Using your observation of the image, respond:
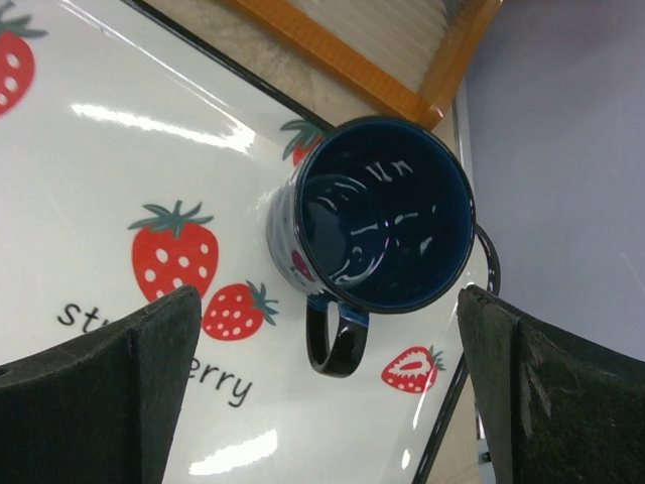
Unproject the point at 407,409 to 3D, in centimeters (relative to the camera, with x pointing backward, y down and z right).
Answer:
(-28.2, 11.0, 5.6)

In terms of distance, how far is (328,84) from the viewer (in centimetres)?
28.7

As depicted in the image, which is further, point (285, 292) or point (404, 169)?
point (285, 292)

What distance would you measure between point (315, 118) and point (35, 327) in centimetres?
18.8

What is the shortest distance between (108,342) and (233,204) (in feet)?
0.553

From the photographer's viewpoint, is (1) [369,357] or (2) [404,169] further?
(1) [369,357]

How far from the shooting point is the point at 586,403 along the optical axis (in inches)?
2.88

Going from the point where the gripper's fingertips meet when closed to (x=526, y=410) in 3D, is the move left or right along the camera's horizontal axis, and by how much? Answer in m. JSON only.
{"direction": "right", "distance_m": 0.044}

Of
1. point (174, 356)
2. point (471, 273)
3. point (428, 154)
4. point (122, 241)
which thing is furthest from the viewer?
point (471, 273)

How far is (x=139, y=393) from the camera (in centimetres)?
10.3

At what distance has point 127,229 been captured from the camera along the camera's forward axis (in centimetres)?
23.8

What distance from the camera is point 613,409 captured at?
2.60 inches

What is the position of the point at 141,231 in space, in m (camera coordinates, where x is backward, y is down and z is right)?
(-0.240, -0.006, -0.098)

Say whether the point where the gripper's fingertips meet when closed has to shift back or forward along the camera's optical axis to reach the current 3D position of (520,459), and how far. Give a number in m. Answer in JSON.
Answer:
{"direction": "back", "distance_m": 0.050}

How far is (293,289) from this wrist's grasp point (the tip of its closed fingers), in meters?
0.118

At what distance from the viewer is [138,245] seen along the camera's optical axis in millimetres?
239

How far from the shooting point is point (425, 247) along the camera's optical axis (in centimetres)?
23.1

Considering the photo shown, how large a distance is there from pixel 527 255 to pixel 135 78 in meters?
0.277

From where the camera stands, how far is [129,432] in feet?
0.321

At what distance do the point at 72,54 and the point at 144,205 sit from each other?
8.7cm

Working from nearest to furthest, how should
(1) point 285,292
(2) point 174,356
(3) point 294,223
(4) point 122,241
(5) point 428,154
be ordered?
1. (2) point 174,356
2. (3) point 294,223
3. (5) point 428,154
4. (4) point 122,241
5. (1) point 285,292

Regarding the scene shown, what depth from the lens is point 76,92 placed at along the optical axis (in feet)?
0.769

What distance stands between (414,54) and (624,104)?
5.23 inches

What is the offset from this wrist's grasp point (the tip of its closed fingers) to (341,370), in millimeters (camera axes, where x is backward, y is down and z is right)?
(-44, 40, 6)

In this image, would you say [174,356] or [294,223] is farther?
[294,223]

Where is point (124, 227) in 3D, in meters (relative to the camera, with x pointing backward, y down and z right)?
(-0.238, -0.008, -0.106)

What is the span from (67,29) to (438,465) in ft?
1.133
